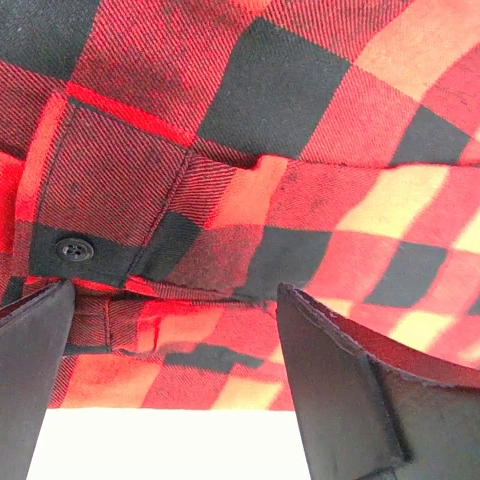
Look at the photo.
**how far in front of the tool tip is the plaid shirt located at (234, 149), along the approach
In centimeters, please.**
2.8 centimeters

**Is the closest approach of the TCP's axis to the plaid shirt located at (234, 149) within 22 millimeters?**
No

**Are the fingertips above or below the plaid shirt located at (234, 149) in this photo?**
Below

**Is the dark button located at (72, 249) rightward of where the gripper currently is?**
No

